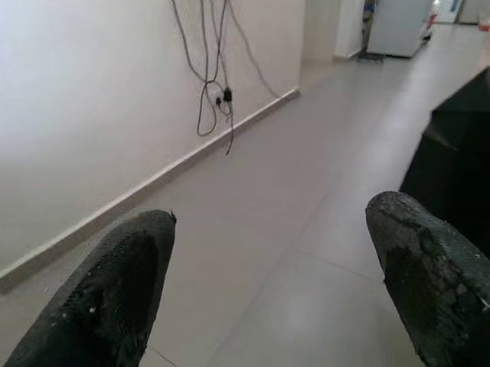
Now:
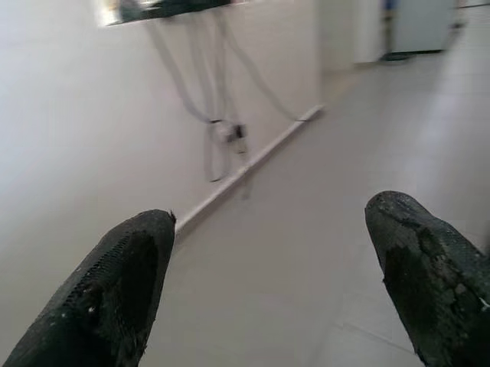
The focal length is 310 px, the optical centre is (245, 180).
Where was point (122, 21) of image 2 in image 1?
out of view
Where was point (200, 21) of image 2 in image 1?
out of view
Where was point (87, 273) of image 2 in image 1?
on the gripper
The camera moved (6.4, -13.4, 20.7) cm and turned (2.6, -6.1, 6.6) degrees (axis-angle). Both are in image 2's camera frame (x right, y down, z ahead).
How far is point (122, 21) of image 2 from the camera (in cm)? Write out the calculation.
Match in image 1: out of view, so can't triangulate
Estimated depth ≈ 85.7 cm
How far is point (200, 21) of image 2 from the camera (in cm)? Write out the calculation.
Match in image 1: out of view, so can't triangulate
Estimated depth ≈ 105.9 cm
